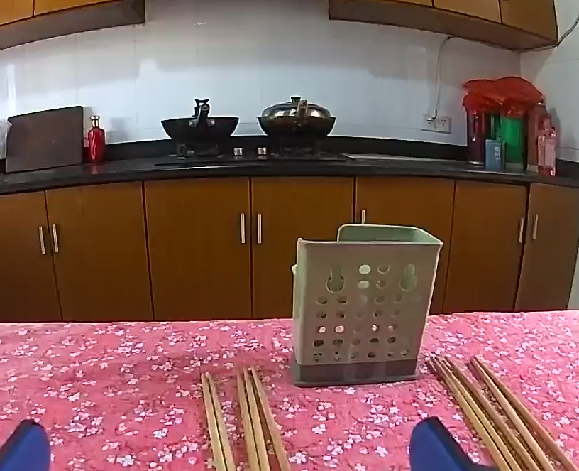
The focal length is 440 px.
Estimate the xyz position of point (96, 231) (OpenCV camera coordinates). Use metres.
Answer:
(-0.703, -0.031, 1.497)

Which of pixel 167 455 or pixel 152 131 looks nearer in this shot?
pixel 167 455

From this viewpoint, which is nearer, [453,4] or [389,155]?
[453,4]

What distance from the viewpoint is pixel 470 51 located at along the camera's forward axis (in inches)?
83.41

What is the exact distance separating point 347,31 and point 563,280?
1590mm

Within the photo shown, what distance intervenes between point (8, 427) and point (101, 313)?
1371mm

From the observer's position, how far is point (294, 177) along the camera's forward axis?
1559mm

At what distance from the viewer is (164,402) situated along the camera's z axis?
1.181ft

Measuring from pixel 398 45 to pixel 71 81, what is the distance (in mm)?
1646

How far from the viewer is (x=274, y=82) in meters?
2.030

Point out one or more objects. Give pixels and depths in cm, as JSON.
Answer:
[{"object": "pale green perforated holder", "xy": [365, 310], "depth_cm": 39.3}, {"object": "desk", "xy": [64, 381], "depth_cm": 37.6}]

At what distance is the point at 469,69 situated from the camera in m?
2.138

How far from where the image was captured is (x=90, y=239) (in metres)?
1.499

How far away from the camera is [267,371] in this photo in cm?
42.6

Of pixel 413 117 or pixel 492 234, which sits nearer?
pixel 492 234

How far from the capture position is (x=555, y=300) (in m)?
1.835

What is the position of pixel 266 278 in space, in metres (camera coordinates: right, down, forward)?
(-0.086, 0.159, 1.629)

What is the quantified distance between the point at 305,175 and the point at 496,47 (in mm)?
1541
